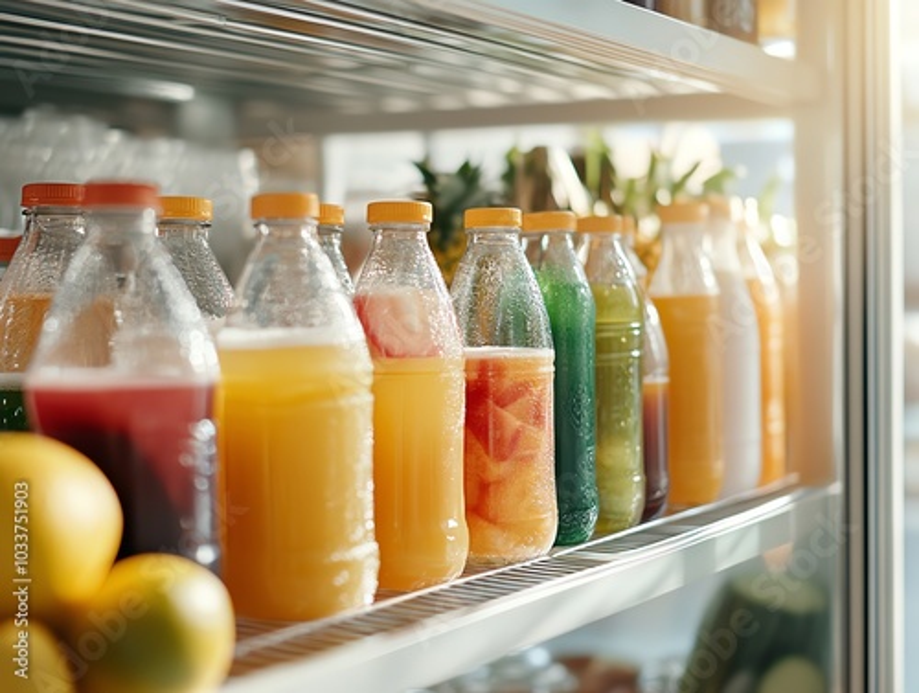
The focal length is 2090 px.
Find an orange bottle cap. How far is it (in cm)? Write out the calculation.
Location: (120, 195)
Edge pixels: (87, 193), (158, 197)
Span in the image = sqrt((158 - 87)^2 + (197 - 193)^2) = 71 px
Actual span ≈ 3.4 cm
Depth = focal length * actual span / span in the image = 2090 * 3.4 / 71 = 100.1 cm
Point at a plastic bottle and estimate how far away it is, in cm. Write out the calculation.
Location: (294, 429)
Edge pixels: (287, 193), (302, 616)
Span in the image = sqrt((302 - 287)^2 + (616 - 193)^2) = 423 px
Actual span ≈ 21.2 cm
Depth = focal length * actual span / span in the image = 2090 * 21.2 / 423 = 104.7 cm
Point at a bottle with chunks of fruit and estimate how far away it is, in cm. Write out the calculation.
Location: (414, 399)
Edge pixels: (399, 201), (425, 583)
Span in the image = sqrt((425 - 399)^2 + (583 - 201)^2) = 383 px
Actual span ≈ 20.7 cm
Depth = focal length * actual span / span in the image = 2090 * 20.7 / 383 = 113.0 cm
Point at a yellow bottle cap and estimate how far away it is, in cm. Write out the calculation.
Location: (285, 206)
Edge pixels: (252, 206), (318, 204)
Span in the image = sqrt((318 - 252)^2 + (206 - 204)^2) = 66 px
Actual span ≈ 3.3 cm
Depth = focal length * actual span / span in the image = 2090 * 3.3 / 66 = 104.5 cm
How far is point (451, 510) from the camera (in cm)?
114.3
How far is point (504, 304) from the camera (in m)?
1.201
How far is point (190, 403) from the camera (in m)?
0.990
